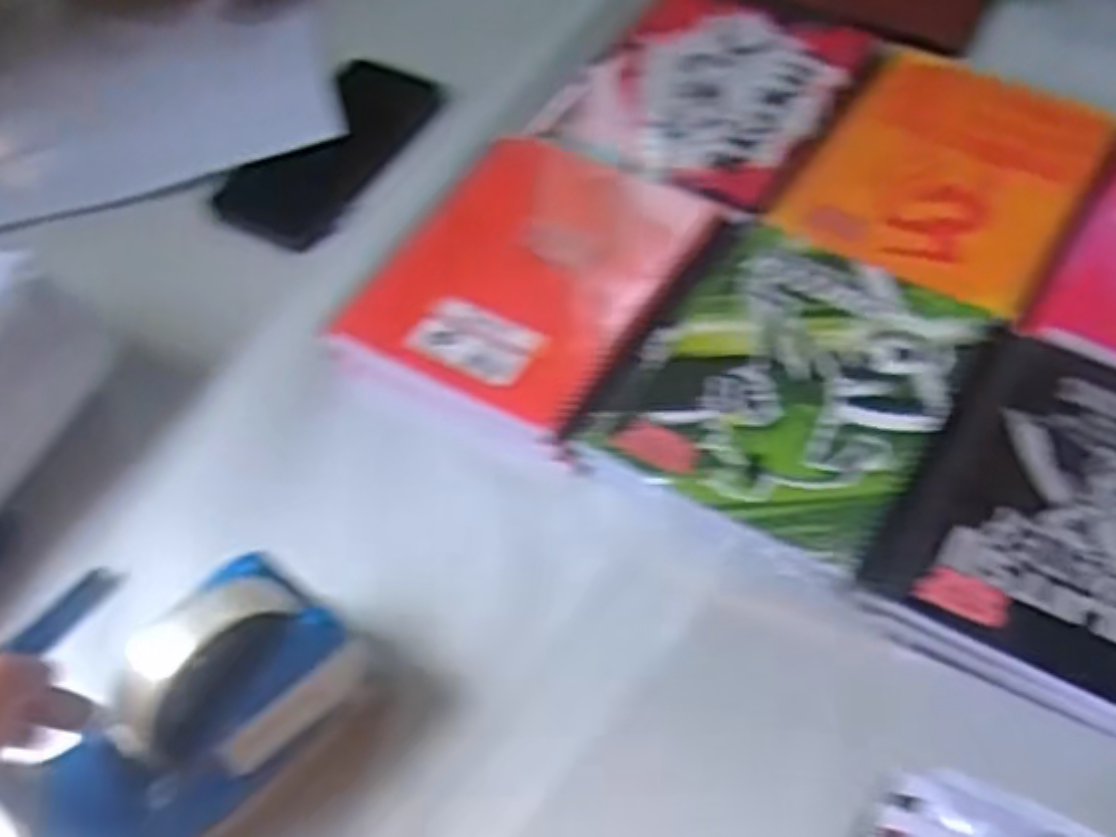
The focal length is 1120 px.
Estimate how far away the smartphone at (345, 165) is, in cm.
73.5
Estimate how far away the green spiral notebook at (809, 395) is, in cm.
60.6
